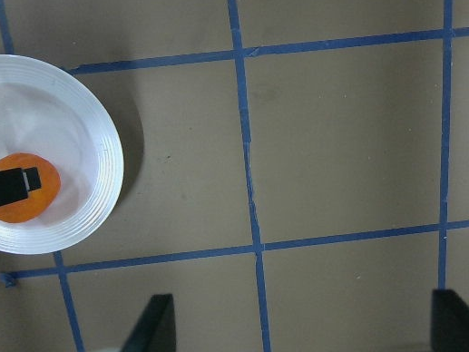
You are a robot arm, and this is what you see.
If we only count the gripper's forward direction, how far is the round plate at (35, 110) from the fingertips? Roughly 0.307 m.
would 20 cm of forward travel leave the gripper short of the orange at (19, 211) Yes.
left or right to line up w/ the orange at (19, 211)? Left.
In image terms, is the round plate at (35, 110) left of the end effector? Yes.
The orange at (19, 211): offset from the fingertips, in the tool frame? Left 0.266 m, down 0.036 m and forward 0.264 m.
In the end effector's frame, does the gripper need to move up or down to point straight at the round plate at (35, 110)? Up.
